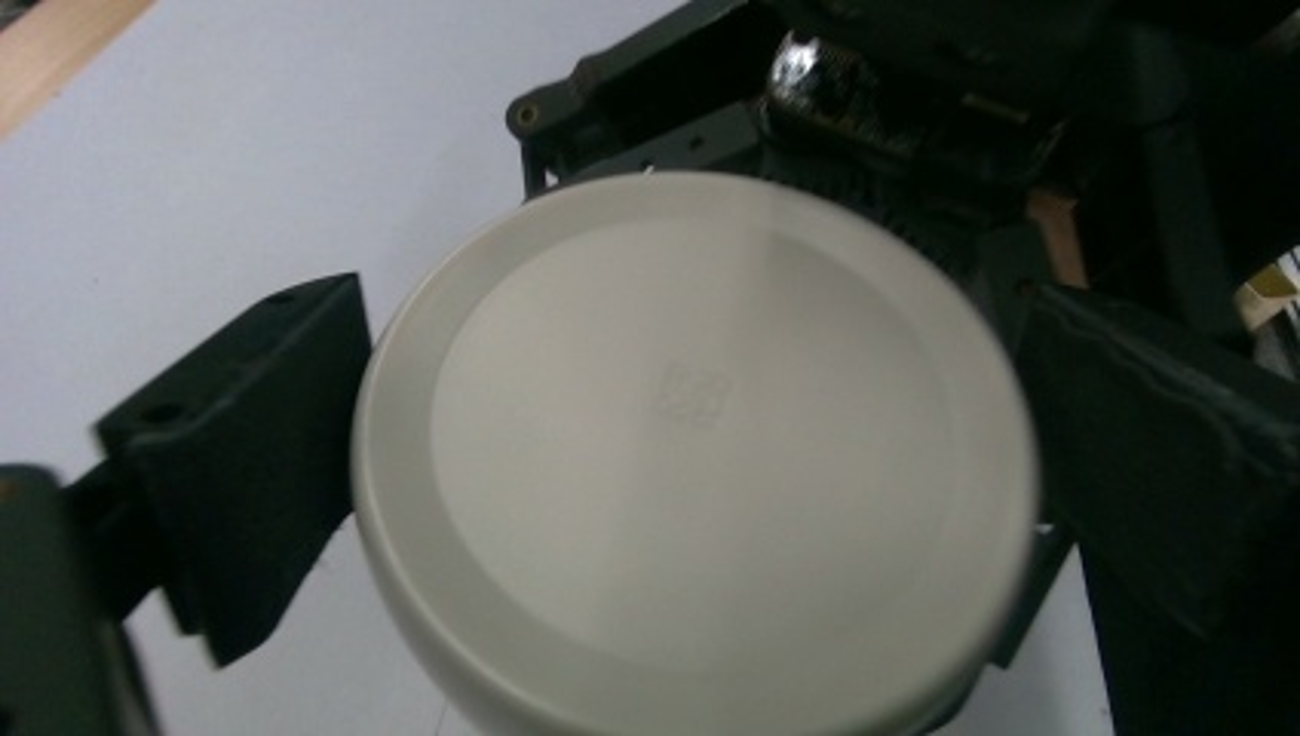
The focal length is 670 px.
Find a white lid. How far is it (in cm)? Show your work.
Position in the image: (691, 449)
Edges: (357, 455), (1031, 455)
Span in the image = 1031 − 357 = 674 px
Physical span ≈ 7.3 cm
Depth = focal length × physical span ÷ span in the image = 670 × 7.3 ÷ 674 = 7.3 cm
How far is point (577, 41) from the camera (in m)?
0.403
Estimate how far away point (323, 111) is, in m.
0.356
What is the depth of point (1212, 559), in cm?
6.1
